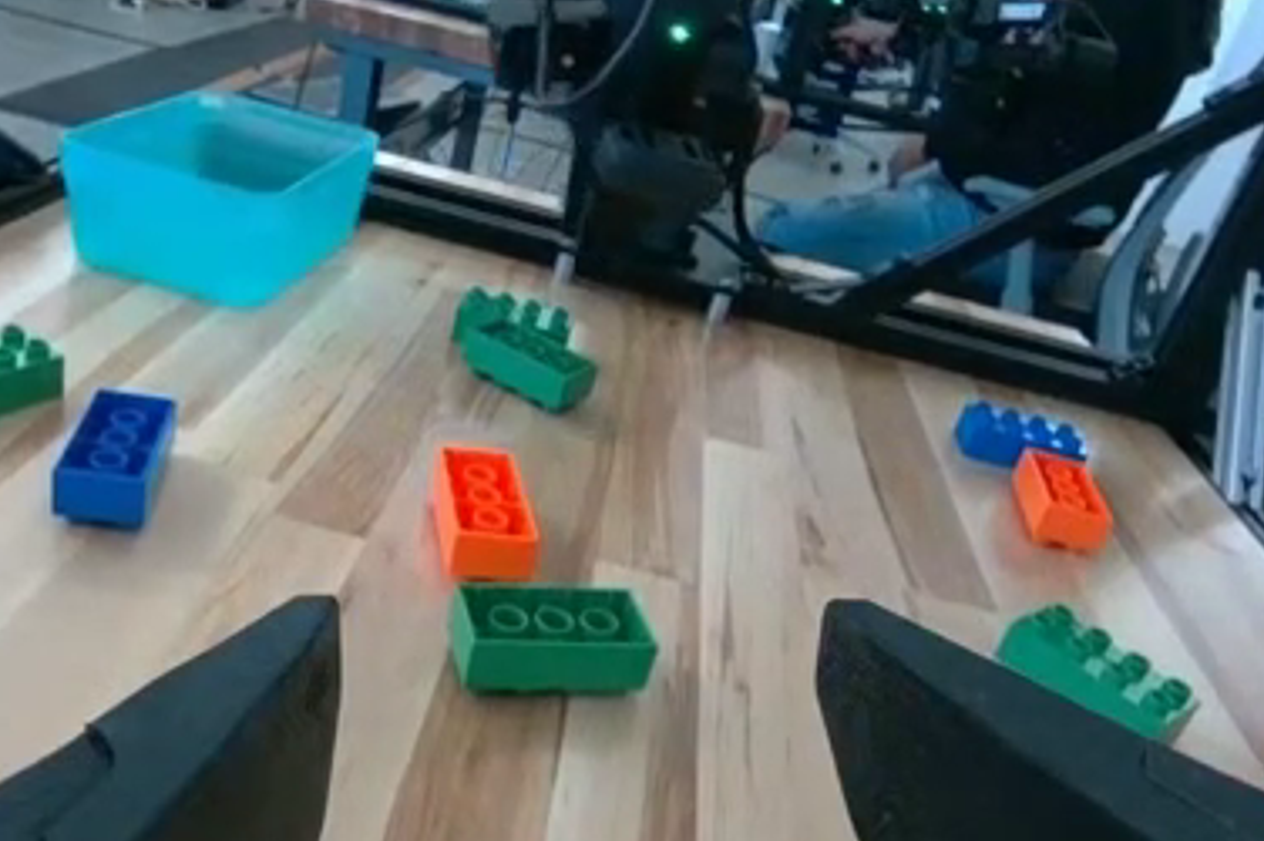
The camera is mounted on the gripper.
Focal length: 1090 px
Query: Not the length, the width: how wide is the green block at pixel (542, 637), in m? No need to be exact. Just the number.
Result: 0.04
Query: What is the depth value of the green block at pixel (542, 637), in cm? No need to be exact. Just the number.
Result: 36
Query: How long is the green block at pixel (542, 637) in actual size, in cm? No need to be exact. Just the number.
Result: 7
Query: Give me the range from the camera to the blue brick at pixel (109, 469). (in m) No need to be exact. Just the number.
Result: 0.39
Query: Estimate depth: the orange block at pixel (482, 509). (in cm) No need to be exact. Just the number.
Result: 42
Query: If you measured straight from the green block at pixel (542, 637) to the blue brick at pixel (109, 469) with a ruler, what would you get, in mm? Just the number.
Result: 165
